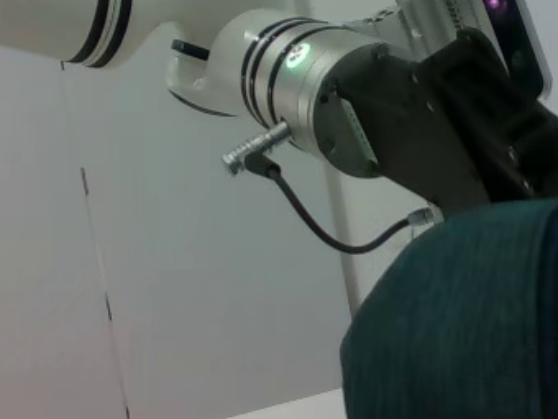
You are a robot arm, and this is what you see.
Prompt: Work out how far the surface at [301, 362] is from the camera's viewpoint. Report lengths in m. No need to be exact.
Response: 1.4 meters

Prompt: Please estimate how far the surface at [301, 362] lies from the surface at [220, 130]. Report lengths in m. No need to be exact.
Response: 0.3 meters

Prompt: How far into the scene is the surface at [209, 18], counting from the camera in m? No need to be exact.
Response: 0.5 meters

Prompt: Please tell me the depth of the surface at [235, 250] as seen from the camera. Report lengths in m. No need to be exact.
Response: 1.4 meters

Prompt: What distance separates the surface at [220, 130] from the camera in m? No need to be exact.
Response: 1.4 meters

